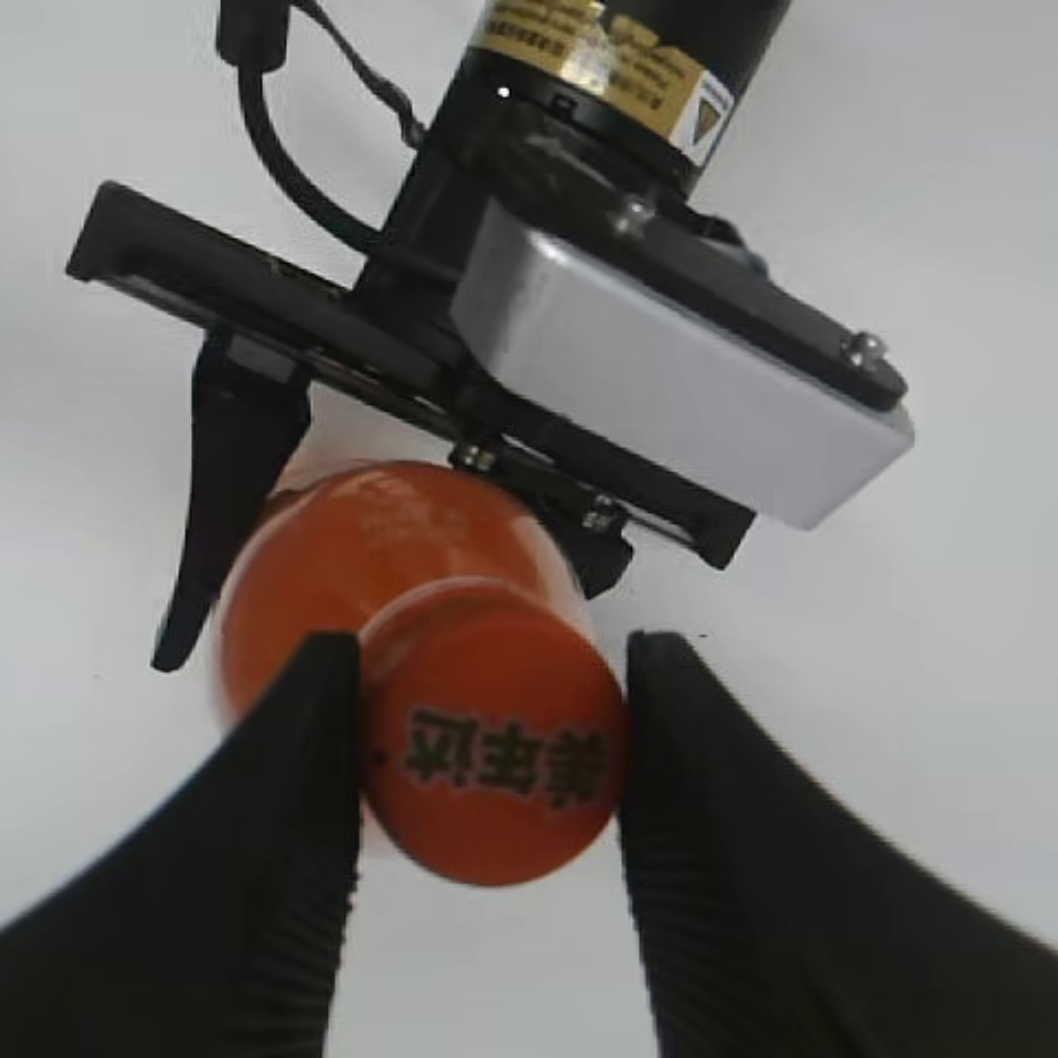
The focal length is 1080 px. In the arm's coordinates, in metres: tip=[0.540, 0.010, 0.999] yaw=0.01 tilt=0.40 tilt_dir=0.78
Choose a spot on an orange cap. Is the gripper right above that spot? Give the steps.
Orange cap: at (499, 761)
Spot straight below the gripper: (497, 716)
Error right in the picture ≈ -0.003 m
Error up in the picture ≈ 0.000 m
Picture right, in the arm's axes = (cos(yaw), sin(yaw)) = (cos(0.01), sin(0.01)) = (1.000, 0.010)
Picture up, in the arm's axes = (-sin(yaw), cos(yaw)) = (-0.010, 1.000)
Move = error right × picture right + error up × picture up = -0.003 × (1.000, 0.010) + 0.000 × (-0.010, 1.000) = (-0.003, 0.000) m
Target = tip + move = (0.540, 0.010) + (-0.003, 0.000) = (0.537, 0.010) m
Distance to move = √((-0.003)² + 0.000²) = 0.003 m
Lined up (within 0.02 m)? 0.003 < 0.02, so yes
